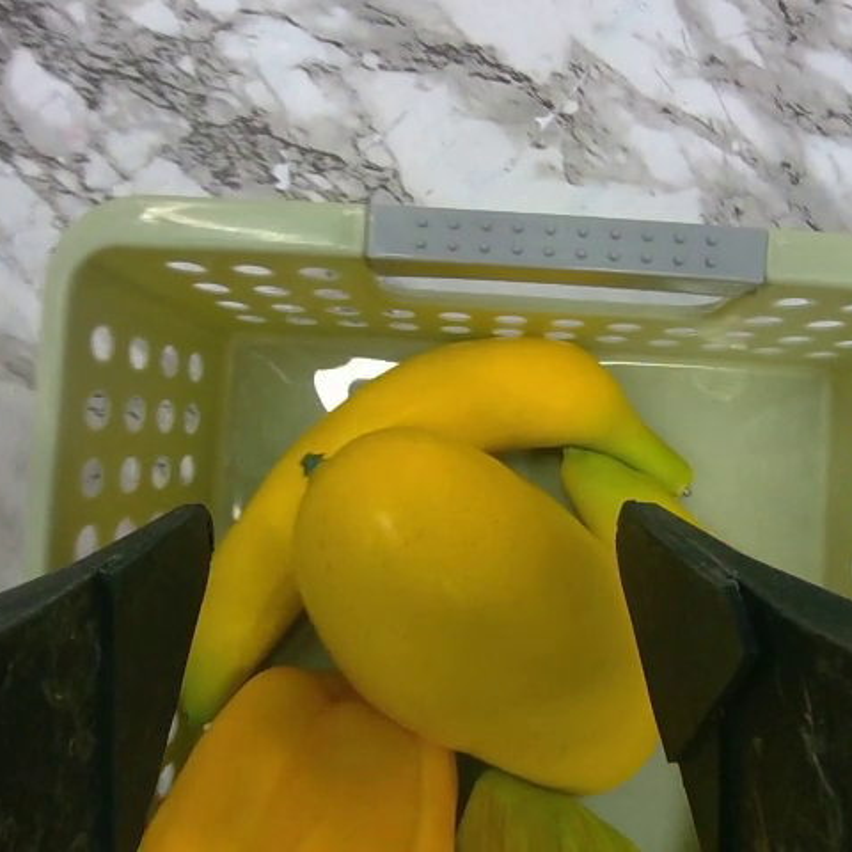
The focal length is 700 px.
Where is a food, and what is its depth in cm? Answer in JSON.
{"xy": [297, 767], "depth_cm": 15.9}
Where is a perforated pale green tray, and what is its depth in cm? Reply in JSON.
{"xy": [826, 371], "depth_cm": 21.3}
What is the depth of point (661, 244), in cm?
13.7
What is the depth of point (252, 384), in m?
0.220
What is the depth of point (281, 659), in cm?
21.1
